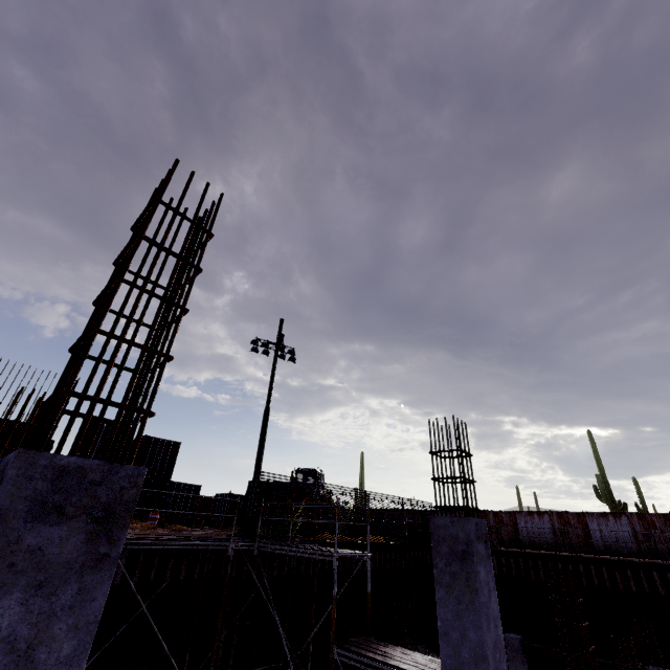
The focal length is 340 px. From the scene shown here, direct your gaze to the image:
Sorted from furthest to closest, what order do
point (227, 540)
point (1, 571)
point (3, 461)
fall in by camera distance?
point (227, 540) → point (3, 461) → point (1, 571)

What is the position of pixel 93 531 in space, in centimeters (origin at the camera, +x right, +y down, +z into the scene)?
(-124, 101, 172)

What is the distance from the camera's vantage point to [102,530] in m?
1.75

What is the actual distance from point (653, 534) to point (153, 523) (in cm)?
2571

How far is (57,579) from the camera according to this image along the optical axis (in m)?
1.57

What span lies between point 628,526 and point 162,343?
2665cm

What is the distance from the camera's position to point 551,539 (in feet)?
69.1

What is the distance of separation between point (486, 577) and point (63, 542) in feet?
16.4

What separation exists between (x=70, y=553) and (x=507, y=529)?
27692 millimetres

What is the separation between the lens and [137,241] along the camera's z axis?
8.01ft

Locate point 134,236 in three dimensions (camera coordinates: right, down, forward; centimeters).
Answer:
(-146, -72, 244)

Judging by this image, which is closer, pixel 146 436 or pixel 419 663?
pixel 419 663

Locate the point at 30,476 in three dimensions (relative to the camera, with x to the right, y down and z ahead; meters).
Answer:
(-1.47, 0.68, 1.61)

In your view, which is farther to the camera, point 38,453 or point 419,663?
point 419,663

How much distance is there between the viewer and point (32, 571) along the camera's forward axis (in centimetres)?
153

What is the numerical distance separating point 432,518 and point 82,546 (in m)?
4.63

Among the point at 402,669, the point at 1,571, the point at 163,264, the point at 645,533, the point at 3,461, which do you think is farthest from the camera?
the point at 645,533

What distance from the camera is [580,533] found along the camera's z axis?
2023 cm

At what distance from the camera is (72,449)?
181 cm

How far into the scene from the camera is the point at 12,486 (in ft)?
5.12

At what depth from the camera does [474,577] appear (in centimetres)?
436

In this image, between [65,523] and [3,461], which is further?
[3,461]

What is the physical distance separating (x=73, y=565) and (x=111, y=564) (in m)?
0.17
